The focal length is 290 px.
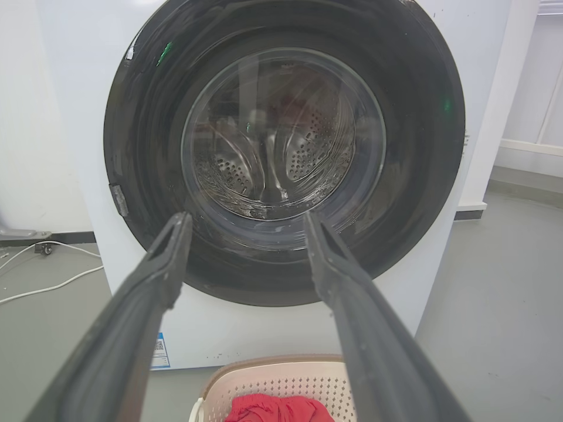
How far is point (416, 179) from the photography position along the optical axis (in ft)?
1.429

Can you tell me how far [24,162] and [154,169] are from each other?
87.5cm

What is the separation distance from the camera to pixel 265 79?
38.9 cm

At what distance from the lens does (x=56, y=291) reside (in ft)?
2.724

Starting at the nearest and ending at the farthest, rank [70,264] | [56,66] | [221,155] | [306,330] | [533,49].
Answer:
[56,66]
[221,155]
[306,330]
[70,264]
[533,49]

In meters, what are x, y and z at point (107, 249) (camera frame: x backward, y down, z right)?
(-0.445, 0.064, -0.285)

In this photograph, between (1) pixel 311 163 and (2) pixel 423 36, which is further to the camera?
(1) pixel 311 163

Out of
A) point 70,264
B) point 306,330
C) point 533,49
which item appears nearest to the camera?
point 306,330

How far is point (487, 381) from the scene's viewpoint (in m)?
0.650

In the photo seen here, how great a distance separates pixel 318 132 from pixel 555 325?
84.9 cm

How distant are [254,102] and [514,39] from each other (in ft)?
3.571

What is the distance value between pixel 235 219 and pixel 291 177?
0.399 ft

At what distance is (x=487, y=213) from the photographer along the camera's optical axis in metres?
1.352

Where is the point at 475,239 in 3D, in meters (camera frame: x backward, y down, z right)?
(-1.151, 0.108, 0.736)

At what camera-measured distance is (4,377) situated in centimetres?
58.1

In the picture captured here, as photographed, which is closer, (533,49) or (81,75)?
(81,75)

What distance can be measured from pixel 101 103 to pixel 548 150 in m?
2.077

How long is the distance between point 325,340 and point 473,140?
458 mm

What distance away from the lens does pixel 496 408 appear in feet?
1.957

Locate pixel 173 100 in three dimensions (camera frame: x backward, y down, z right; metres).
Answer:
(-0.356, -0.143, -0.140)

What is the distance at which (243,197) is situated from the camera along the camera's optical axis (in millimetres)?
490

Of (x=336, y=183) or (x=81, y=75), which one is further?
(x=336, y=183)

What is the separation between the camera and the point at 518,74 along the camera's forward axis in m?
1.035
